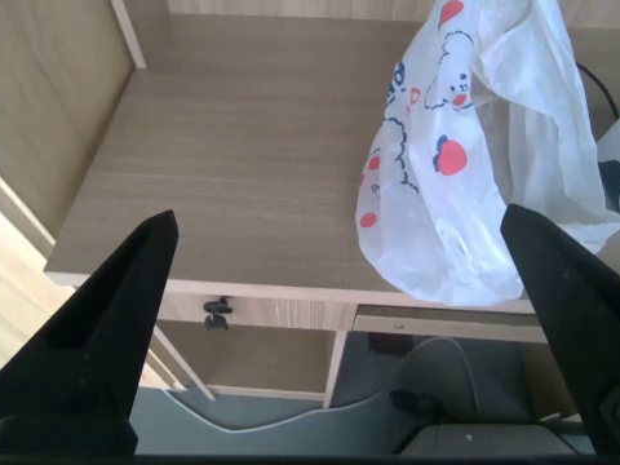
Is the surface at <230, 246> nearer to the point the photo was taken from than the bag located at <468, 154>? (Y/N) N
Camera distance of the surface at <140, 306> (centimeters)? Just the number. 9.8
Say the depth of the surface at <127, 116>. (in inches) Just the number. 21.4
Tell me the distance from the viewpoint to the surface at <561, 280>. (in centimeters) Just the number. 10.0
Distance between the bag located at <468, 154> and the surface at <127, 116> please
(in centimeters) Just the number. 42.1
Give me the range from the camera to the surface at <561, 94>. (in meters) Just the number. 0.455
